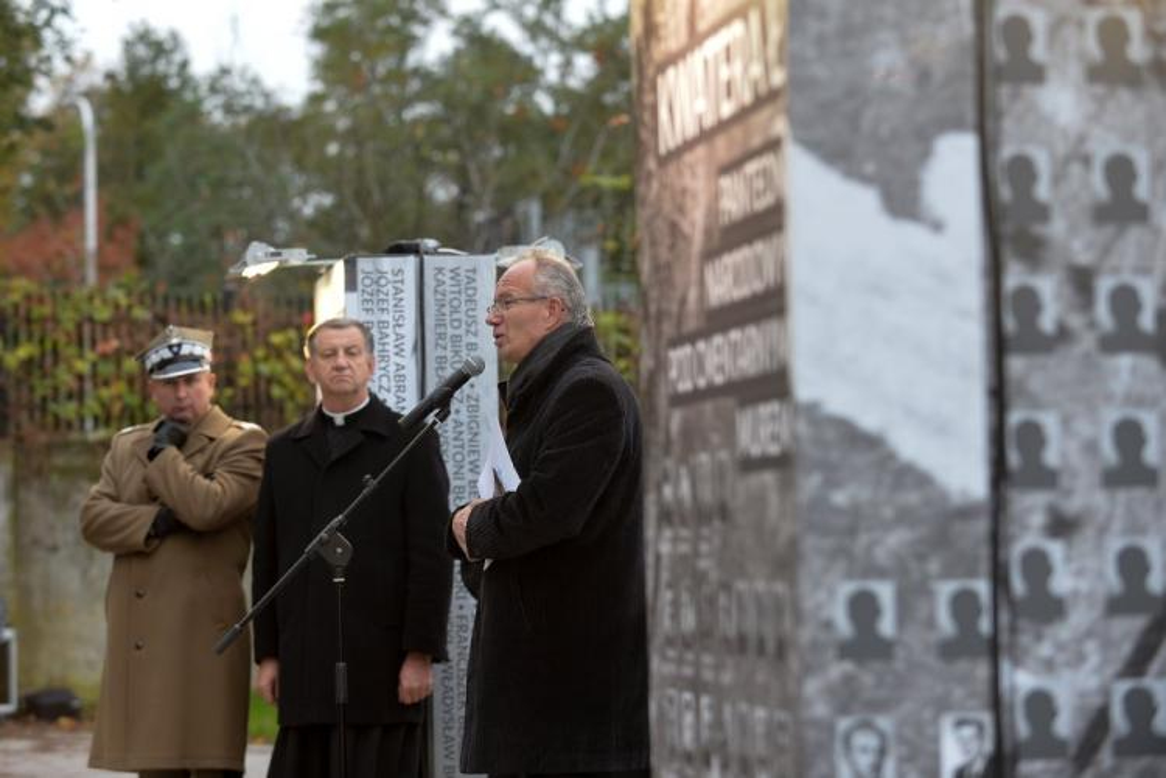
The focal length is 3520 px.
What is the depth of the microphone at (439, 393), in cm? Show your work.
Opposite edges: (407, 428), (482, 358)
Real size across the view ≈ 30.9 cm
Size in pixels = √((482 - 407)² + (428 - 358)²) = 103 px
Depth = focal length × real size / size in pixels = 3520 × 30.9 / 103 = 1056.0 cm
